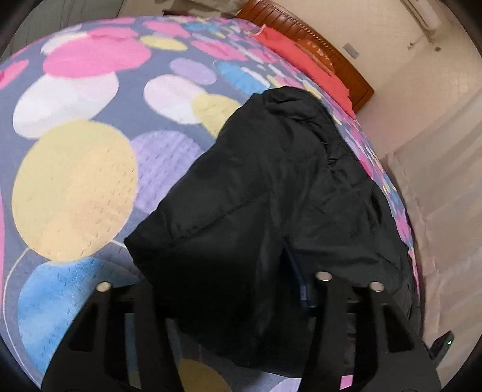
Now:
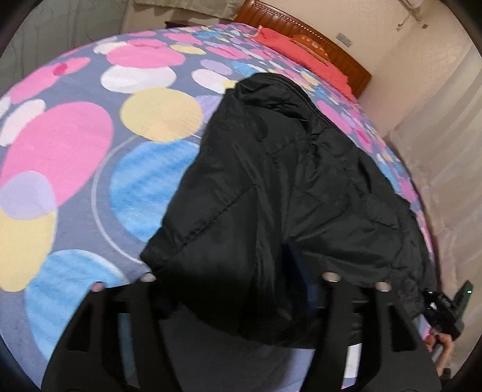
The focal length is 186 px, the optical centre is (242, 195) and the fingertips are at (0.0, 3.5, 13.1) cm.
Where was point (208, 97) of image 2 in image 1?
[158, 137]
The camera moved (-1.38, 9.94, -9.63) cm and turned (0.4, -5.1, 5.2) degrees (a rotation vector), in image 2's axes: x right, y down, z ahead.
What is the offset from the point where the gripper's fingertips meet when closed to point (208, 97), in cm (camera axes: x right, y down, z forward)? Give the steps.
Same point in image 1: (158, 137)
Lens distortion: too large to triangulate
Depth ≈ 23.8 cm
Right of the camera ≈ -4.9 cm
Down from the camera ≈ -14.1 cm
From the fingertips = (right, down, depth) − fingertips = (-4.9, -14.1, 23.8) − (0.0, 3.5, 13.1) = (-4.9, -17.6, 10.7) cm
Between the fingers? no
